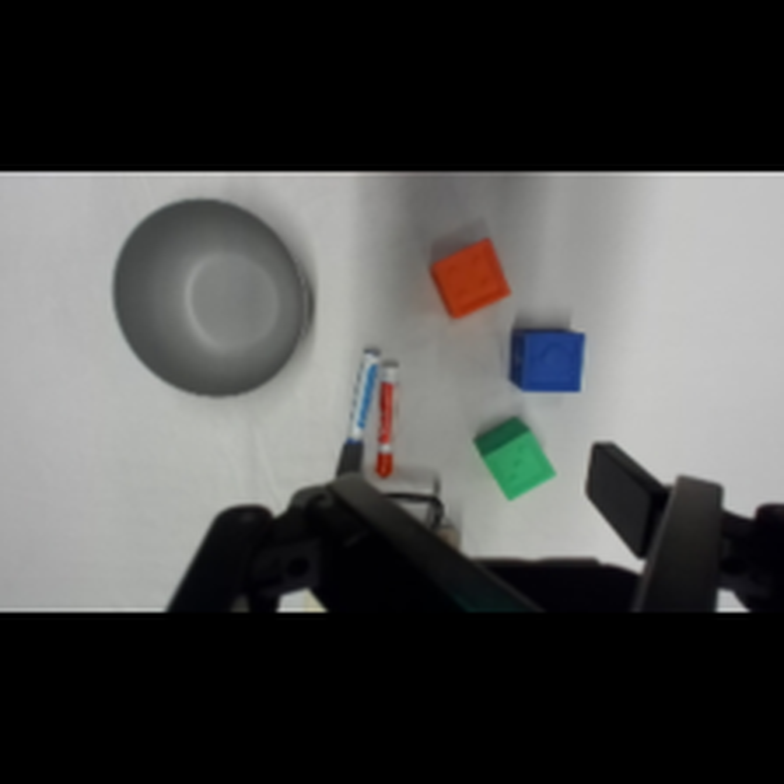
**Imagine arms parked at each side of the frame. Which arm, left or right, would need to stretch more to reach the blue cube seen at column 544, row 362?
a. right
b. left**
b. left

**Once the picture is rotated 180 degrees, which would have the larger top-origin y pixel value, the green cube seen at column 512, row 453 or the orange-red cube seen at column 470, row 278?
a. the green cube
b. the orange-red cube**
b. the orange-red cube

